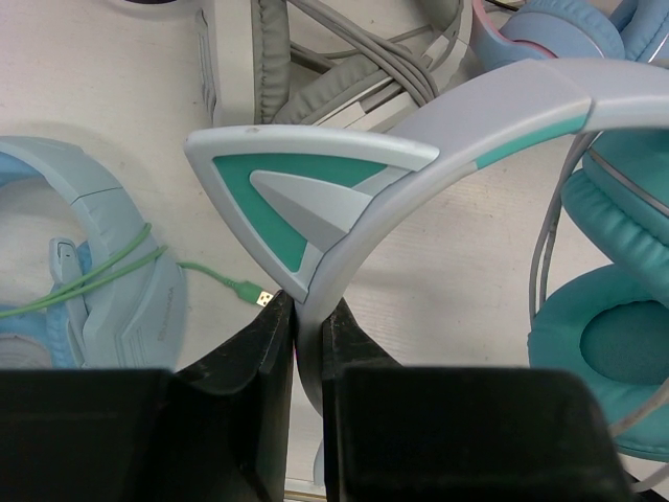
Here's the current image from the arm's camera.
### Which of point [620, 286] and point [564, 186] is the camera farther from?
point [620, 286]

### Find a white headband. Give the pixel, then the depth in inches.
[502, 115], 3.3 inches

